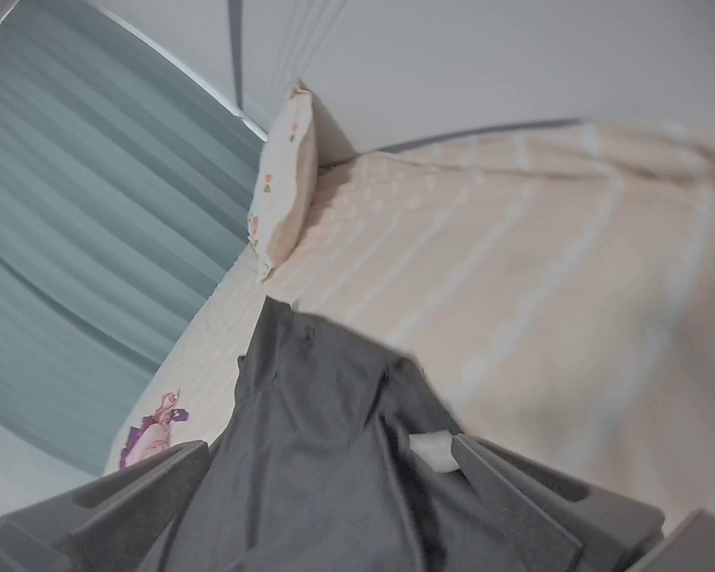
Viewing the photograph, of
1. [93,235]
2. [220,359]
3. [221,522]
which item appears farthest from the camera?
[93,235]

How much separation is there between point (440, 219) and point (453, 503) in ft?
0.890

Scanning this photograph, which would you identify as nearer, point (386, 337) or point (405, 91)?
point (386, 337)

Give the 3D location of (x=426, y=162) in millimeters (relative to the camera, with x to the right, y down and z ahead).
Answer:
(104, -182, 376)

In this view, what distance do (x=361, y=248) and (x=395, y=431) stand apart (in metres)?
0.269

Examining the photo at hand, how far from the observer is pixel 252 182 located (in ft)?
4.566

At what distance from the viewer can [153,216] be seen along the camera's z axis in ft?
3.919

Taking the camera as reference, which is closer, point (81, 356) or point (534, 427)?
point (534, 427)

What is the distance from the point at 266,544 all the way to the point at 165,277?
156.8cm

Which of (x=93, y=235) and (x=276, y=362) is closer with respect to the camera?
(x=276, y=362)

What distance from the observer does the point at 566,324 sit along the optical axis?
0.140 metres

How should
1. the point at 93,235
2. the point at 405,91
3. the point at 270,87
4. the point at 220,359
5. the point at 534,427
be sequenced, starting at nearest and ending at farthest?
1. the point at 534,427
2. the point at 405,91
3. the point at 220,359
4. the point at 270,87
5. the point at 93,235

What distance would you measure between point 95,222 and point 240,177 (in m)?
0.885

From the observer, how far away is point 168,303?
4.381ft

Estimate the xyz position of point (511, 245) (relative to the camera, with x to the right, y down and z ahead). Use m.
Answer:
(0.130, -0.035, 0.212)

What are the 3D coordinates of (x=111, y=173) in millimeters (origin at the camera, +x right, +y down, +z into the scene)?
(-1299, -652, 1022)

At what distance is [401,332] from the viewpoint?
23.0 cm

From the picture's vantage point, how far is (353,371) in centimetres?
22.5

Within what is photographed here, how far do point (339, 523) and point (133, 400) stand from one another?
6.707 feet

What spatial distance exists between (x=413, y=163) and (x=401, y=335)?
301 mm

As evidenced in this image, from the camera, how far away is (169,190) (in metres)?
1.199

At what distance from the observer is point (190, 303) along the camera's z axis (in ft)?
4.563

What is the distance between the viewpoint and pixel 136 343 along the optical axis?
4.241 ft
